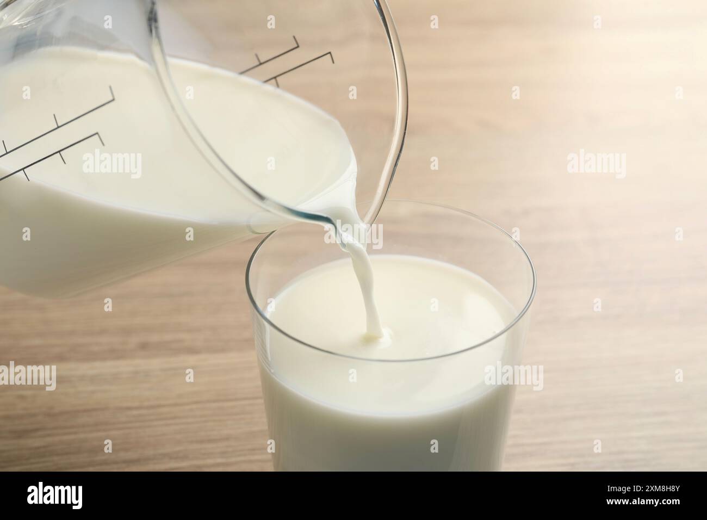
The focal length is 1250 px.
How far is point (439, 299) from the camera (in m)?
0.358
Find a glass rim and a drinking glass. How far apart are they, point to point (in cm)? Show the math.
Glass rim: pixel (407, 360), depth ≈ 30.1 cm
Drinking glass: pixel (390, 388), depth ≈ 31.8 cm
Gap across the image ≈ 0.9 cm
Depth gap = 31.8 - 30.1 = 1.7 cm
Total distance = √(gap across the image² + depth gap²) = √(0.9² + 1.7²) = 1.9 cm
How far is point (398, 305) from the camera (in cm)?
35.6
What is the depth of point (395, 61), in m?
0.337
